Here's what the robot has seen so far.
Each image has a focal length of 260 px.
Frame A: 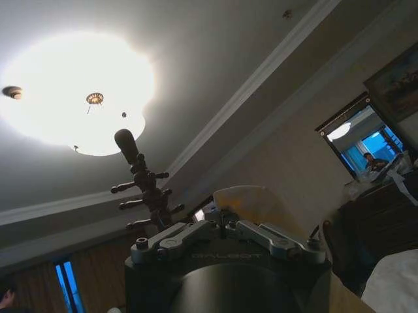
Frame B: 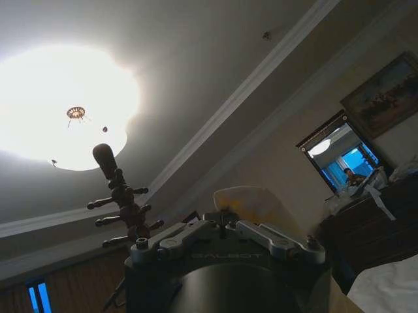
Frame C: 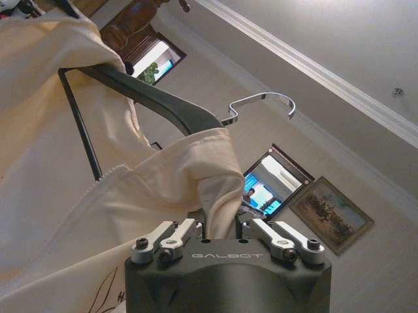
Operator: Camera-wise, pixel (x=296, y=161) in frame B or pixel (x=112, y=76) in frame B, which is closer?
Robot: pixel (x=112, y=76) in frame B
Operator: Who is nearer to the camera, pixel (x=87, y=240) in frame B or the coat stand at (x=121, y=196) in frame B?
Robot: coat stand at (x=121, y=196) in frame B
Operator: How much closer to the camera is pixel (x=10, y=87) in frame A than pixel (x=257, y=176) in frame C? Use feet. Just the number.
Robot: 6.4
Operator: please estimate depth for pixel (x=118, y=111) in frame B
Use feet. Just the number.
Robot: 7.4
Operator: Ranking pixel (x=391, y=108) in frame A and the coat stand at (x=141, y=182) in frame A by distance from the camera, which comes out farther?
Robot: pixel (x=391, y=108) in frame A
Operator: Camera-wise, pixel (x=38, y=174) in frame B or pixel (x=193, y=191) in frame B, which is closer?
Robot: pixel (x=38, y=174) in frame B
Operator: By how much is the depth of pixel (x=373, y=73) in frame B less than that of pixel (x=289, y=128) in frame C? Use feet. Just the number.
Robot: 2.3
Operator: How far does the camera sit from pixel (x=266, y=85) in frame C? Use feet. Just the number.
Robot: 12.8
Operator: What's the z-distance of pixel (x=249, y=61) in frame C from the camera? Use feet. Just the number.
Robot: 12.2
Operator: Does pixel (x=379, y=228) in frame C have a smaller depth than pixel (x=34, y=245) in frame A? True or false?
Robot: True
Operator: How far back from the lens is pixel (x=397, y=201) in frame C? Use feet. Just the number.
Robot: 10.1
